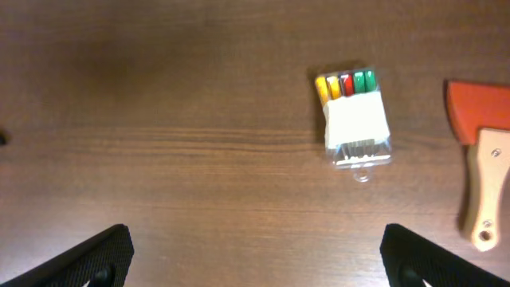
Q: left or right for the wooden handle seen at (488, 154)
A. right
B. left
A: A
Q: does the tool need to go right to center on the wooden-handled orange scraper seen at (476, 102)
A. No
B. Yes
A: B
Q: Can you tell how far the wooden handle is from the camera?
A. 0.130 metres
B. 0.029 metres
C. 0.276 metres
D. 0.061 metres
A: C
